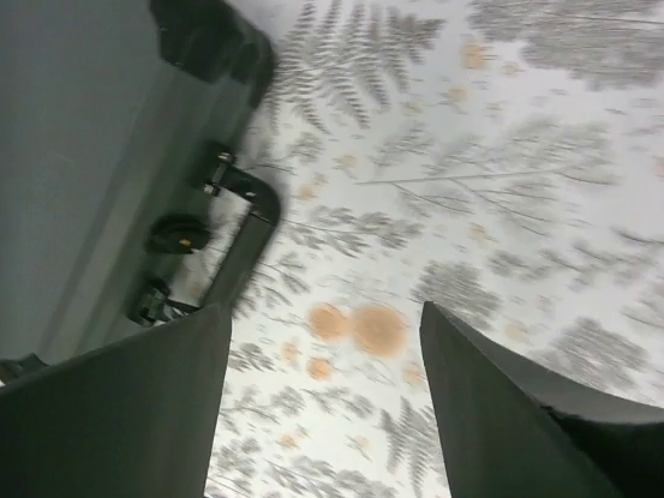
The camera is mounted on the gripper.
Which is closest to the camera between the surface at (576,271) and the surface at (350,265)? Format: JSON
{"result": "surface at (576,271)"}
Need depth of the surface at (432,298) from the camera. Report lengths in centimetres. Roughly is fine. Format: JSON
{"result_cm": 34}
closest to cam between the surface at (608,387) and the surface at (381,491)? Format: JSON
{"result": "surface at (608,387)"}
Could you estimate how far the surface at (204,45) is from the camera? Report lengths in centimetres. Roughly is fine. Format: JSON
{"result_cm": 29}
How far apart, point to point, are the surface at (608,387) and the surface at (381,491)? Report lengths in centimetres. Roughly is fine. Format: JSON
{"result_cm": 18}
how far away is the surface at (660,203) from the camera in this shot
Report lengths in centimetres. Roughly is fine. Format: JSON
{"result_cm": 29}
